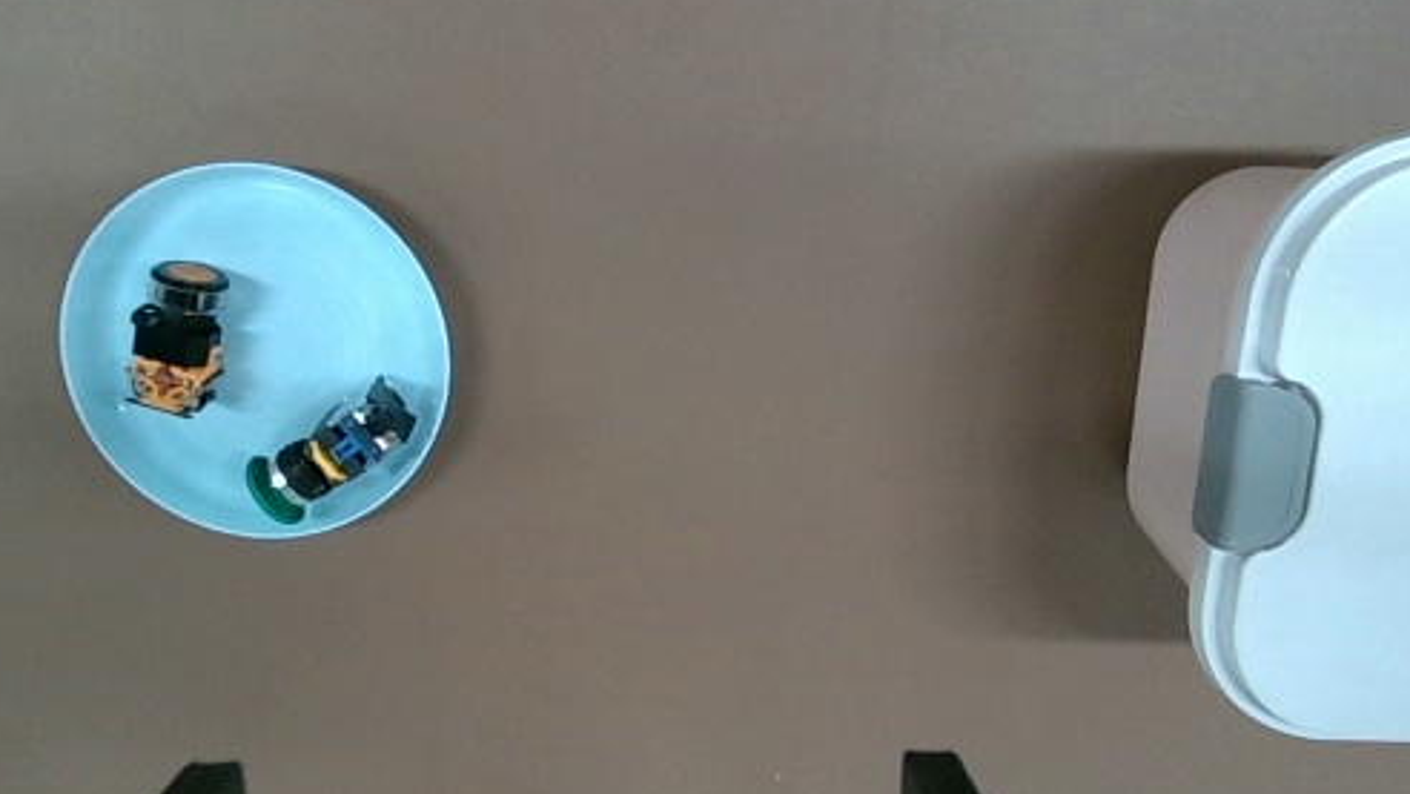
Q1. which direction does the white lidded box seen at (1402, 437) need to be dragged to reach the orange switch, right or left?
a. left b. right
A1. a

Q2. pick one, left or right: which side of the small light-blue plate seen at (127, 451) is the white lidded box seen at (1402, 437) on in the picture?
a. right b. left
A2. a

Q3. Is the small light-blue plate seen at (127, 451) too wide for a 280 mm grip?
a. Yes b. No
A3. b

